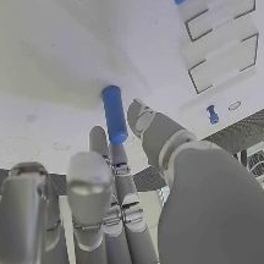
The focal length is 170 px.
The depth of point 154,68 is fifteen centimetres.
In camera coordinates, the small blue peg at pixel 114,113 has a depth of fourteen centimetres.
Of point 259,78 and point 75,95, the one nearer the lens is point 75,95.
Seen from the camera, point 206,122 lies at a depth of twenty-seven centimetres.
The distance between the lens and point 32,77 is twelve centimetres.
